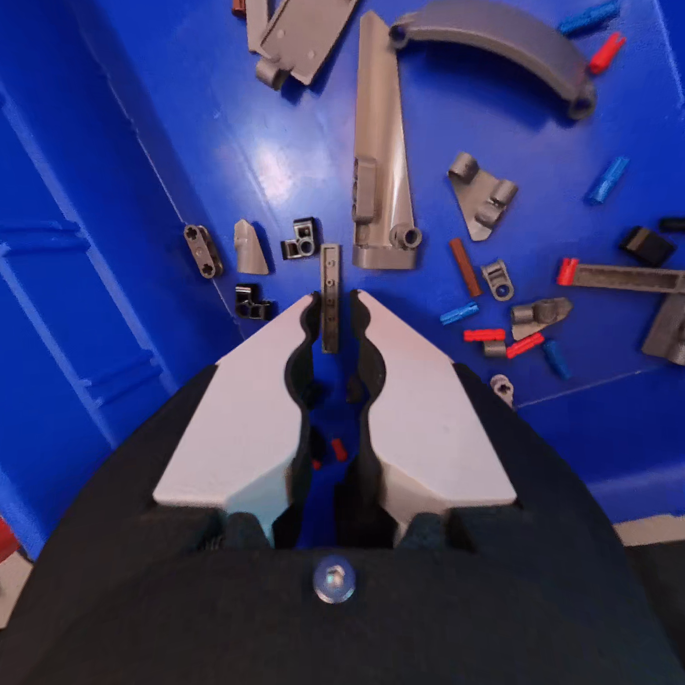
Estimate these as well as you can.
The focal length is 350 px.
Measure the blue plastic bin near (x=143, y=138) to the thin grey strip near (x=330, y=299), straight line. Report lengths in cm.
=> 10.5 centimetres.
Depth reading at the blue plastic bin near (x=143, y=138), in cm?
=> 14.7 centimetres.
Check whether the distance from the camera to the thin grey strip near (x=330, y=299) is below 30 centimetres.
=> Yes.
